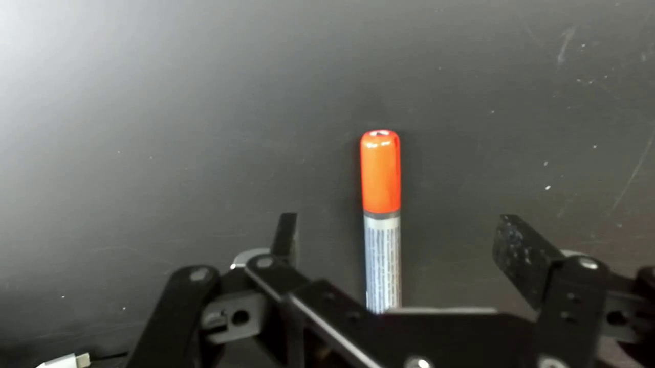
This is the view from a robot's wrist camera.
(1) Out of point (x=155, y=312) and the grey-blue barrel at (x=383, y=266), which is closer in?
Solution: Point (x=155, y=312) is nearer the lens.
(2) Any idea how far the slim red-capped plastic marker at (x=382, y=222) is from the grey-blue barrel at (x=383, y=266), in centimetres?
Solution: About 2.6 centimetres apart.
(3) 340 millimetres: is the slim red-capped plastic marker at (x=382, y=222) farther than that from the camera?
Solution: No
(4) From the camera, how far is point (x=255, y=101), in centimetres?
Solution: Looks like 17.3 centimetres.
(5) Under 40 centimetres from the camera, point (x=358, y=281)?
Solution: Yes
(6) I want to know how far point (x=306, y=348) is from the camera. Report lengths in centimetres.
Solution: It's about 10.0 centimetres away.
